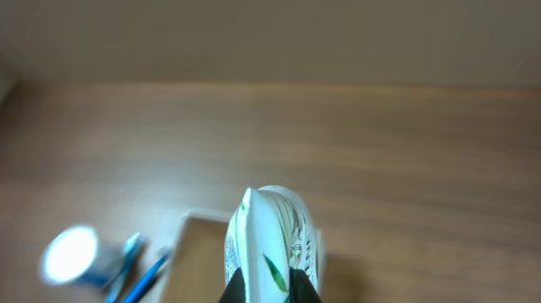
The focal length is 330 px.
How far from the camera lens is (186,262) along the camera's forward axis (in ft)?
1.539

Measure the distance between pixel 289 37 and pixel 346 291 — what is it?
1.330 ft

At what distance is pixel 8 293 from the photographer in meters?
0.558

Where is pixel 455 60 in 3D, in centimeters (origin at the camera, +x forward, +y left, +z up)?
(52.3, -29.7, 14.6)

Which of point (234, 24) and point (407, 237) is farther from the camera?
point (234, 24)

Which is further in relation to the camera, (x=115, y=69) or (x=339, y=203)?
(x=115, y=69)

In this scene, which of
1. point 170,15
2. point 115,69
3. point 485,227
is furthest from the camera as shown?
point 115,69

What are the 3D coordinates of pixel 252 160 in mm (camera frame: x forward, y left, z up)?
(589, 32, -16)

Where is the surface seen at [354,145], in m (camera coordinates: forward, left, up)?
(0.560, -0.143, 0.009)

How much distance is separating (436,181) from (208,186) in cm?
37.3

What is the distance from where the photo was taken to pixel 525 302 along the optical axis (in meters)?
0.398

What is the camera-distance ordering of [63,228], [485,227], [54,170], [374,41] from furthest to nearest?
[54,170] > [63,228] > [374,41] > [485,227]

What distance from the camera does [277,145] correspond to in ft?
1.944

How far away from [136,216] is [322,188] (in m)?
0.328

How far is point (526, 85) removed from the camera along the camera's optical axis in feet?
1.770

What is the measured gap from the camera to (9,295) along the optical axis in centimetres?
55.6

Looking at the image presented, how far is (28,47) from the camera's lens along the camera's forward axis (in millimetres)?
720

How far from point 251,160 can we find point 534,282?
0.442m

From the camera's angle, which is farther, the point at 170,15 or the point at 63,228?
the point at 63,228

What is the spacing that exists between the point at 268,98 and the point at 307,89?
0.077 m

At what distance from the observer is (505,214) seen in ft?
1.491

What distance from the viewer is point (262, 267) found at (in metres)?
0.084

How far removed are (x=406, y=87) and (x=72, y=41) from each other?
0.655 m
